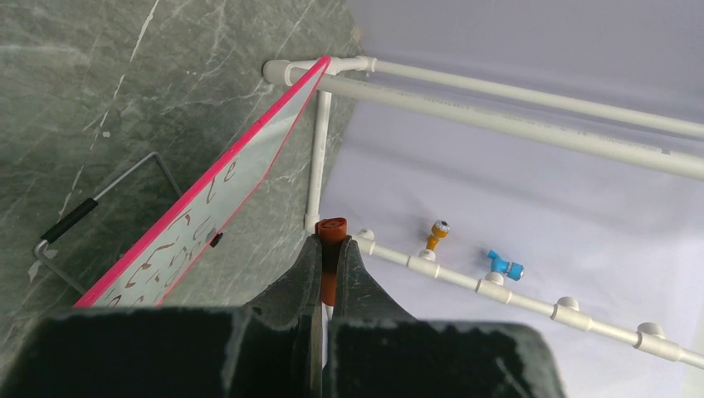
The point at 40,97 appears at a camera distance of 29.4cm.
Along the camera's viewing axis, the point at 173,271 is 38.8cm out.
The z-distance from the camera to the point at 237,215 is 60.3cm.
The distance from the camera to the point at 622,356 is 77.0cm.
The camera sees the point at 687,143 at a depth of 72.2cm.
The point at 535,211 lies at roughly 84.9cm from the camera.
The estimated depth of the point at 46,211 from the camera is 32.2cm.
The Euclidean distance from the point at 40,97 to the point at 46,211 measures 10.2cm.
